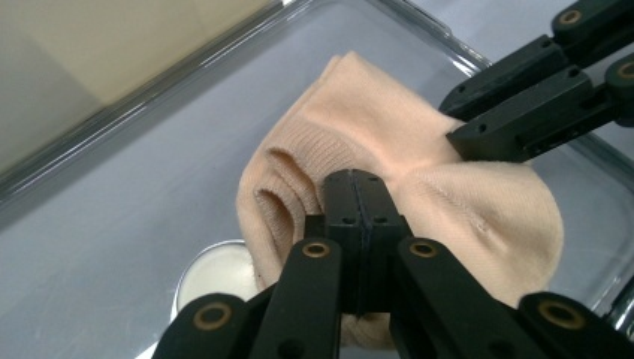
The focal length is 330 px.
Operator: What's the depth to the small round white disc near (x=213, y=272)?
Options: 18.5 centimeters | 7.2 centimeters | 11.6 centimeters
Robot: 11.6 centimeters
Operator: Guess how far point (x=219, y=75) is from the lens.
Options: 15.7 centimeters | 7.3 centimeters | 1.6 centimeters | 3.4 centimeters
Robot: 15.7 centimeters
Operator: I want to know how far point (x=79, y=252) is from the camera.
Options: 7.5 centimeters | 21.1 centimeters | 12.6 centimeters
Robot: 12.6 centimeters
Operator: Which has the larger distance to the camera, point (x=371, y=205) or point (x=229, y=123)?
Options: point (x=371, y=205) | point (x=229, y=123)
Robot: point (x=229, y=123)
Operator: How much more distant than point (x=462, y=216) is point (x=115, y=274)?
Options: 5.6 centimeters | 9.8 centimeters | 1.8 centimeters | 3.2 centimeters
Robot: 3.2 centimeters
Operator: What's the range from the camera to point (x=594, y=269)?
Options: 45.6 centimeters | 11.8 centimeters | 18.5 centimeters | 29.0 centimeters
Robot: 11.8 centimeters
